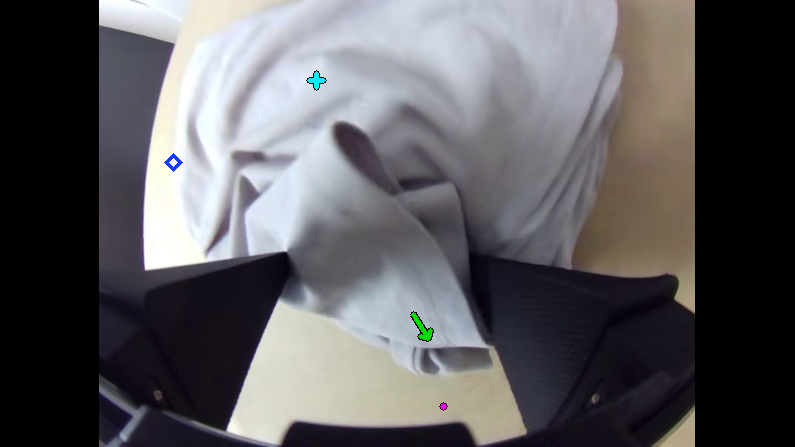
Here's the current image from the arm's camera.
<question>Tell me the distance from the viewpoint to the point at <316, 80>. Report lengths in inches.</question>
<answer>approximately 4.9 inches</answer>
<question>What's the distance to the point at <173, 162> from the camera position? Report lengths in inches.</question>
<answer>approximately 11.2 inches</answer>
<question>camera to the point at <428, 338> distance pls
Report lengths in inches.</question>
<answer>approximately 3.8 inches</answer>
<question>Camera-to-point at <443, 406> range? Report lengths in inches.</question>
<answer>approximately 5.5 inches</answer>
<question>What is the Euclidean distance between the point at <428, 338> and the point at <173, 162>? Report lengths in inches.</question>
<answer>approximately 14.9 inches</answer>
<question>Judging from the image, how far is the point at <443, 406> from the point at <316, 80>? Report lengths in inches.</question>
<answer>approximately 7.5 inches</answer>
